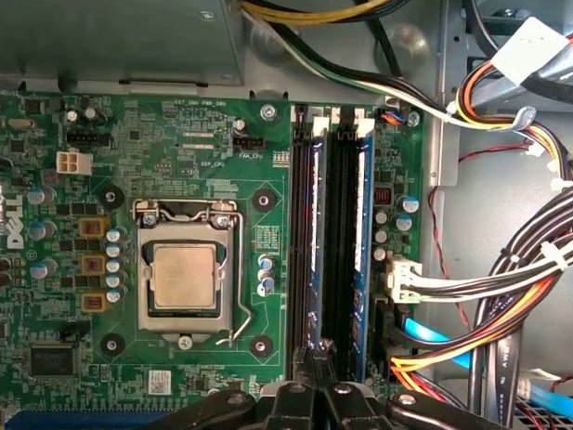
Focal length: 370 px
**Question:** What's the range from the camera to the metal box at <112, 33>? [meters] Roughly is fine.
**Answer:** 0.13 m

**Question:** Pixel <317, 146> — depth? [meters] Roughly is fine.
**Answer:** 0.18 m

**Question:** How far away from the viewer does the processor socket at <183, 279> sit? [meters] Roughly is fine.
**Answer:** 0.18 m

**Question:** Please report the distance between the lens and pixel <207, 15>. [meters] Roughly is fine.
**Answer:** 0.11 m

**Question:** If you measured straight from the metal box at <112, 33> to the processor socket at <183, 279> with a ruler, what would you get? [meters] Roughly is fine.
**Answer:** 0.11 m

